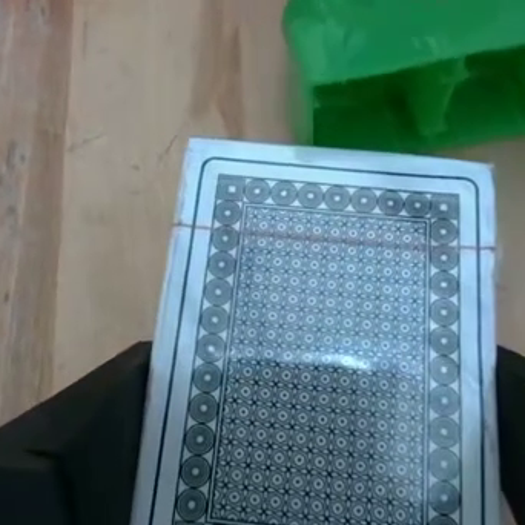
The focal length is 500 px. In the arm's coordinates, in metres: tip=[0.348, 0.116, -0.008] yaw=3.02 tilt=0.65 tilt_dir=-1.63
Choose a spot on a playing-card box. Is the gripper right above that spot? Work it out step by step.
Playing-card box: pixel (326, 353)
Going straight down, the gripper lands at: (314, 364)
Error right in the image ~ 0.001 m
Error up in the image ~ -0.001 m
Image right, in the arm's axes = (cos(yaw), sin(yaw)) = (cos(3.02), sin(3.02)) = (-0.993, 0.121)
Image up, in the arm's axes = (-sin(yaw), cos(yaw)) = (-0.121, -0.993)
Move = error right * image right + error up * image up = 0.001 * (-0.993, 0.121) + (-0.001) * (-0.121, -0.993) = (-0.001, 0.001) m
Goal = tip + move = (0.348, 0.116) + (-0.001, 0.001) = (0.347, 0.117) m
Length of the move = sqrt((-0.001)**2 + 0.001**2) = 0.001 m
Lined up (within 0.02 m)? 0.001 < 0.02, so yes
